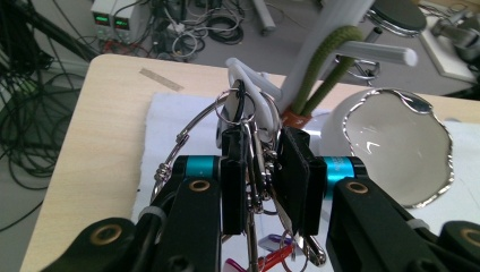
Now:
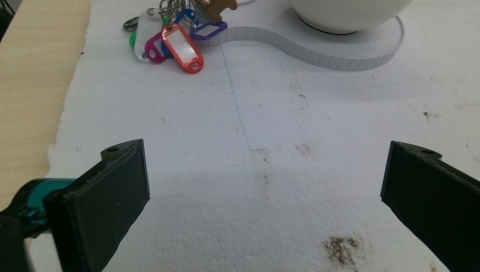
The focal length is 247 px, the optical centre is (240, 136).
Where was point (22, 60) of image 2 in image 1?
[80, 177]
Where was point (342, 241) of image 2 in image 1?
out of view
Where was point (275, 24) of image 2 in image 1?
hidden
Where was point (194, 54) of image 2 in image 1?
hidden
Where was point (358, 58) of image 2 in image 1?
hidden
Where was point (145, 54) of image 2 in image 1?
hidden
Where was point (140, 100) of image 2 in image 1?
hidden
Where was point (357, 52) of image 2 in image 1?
hidden
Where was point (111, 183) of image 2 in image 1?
on the gripper
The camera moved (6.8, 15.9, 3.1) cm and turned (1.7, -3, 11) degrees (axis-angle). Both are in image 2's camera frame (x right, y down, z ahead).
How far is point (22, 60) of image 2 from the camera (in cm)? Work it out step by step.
Same point in image 1: (80, 177)
Lens distortion: small
With the camera's turn undone = (80, 177) rotated by (-1.7, 3, -11) degrees = (108, 211)
Parallax in y = 211 - 60 = 151 px
Pixels from centre = 211 - 136 = 75 px
Depth = (focal length * move down - pixels from centre * move ahead) / parallax = (247 * 15.9 - 75 * 3.1) / 151 = (3927.3 - 232.5) / 151 = 3694.8 / 151 = 24.5 cm
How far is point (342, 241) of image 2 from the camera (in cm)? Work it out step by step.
Same point in image 1: out of view, so can't triangulate
Depth: about 15.2 cm
